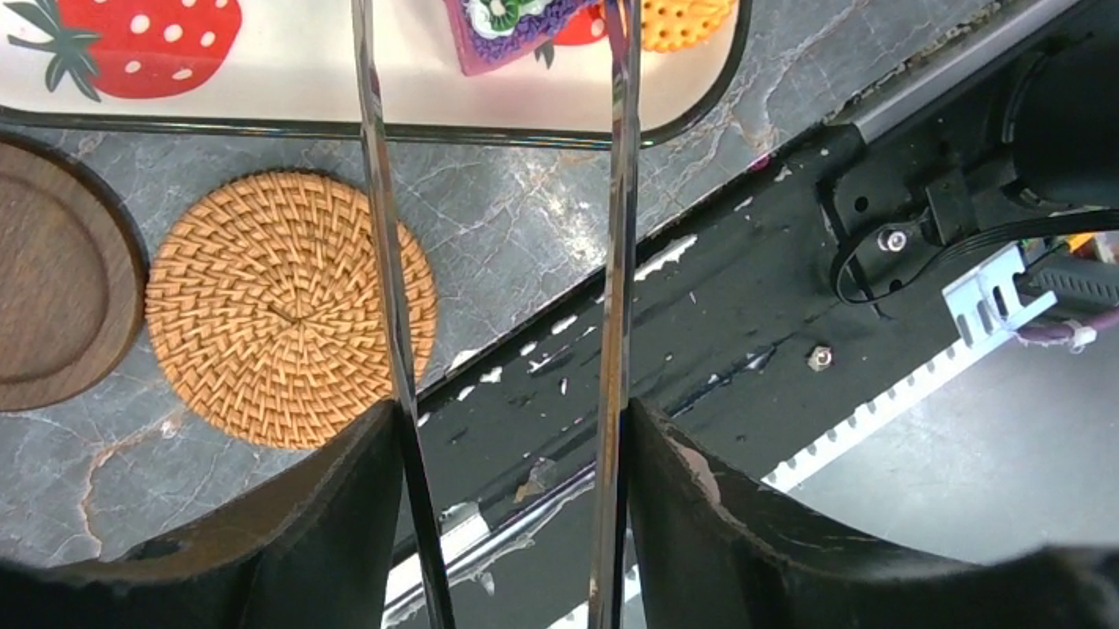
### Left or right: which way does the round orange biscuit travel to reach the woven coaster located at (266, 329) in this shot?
Left

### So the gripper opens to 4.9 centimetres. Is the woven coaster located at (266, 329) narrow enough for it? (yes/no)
No

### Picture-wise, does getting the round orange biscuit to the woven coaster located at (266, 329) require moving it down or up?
Down

